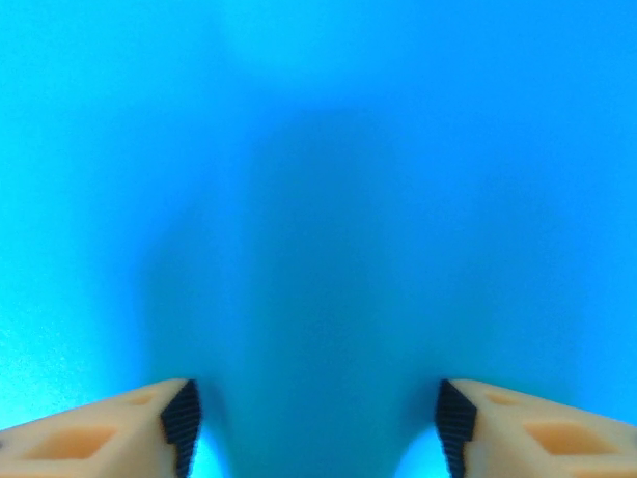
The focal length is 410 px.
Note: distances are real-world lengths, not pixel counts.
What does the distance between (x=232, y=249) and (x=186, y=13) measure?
4.6 centimetres

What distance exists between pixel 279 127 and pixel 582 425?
0.246ft

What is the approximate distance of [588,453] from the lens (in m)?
0.06

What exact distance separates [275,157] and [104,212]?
0.125 ft

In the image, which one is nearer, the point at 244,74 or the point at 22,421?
the point at 244,74

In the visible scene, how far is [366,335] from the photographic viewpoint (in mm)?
89

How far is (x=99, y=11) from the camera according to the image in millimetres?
76

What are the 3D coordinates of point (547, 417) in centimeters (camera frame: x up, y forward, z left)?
(-3.1, 7.0, -4.0)

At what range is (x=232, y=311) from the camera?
3.51 inches

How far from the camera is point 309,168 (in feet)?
0.27

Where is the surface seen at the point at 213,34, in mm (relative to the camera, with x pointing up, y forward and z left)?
(38, 76, 20)

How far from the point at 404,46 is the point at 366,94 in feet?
0.04

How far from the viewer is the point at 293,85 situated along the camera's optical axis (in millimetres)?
78

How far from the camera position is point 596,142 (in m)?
0.08

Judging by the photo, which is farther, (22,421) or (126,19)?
(22,421)

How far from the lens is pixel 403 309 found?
8.7 cm

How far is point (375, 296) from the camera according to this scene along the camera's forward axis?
3.42 inches

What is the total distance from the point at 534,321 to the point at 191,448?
8.0cm

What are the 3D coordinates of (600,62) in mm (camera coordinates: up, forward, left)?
(32, 75, -52)

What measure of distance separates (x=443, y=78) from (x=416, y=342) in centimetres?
5.4
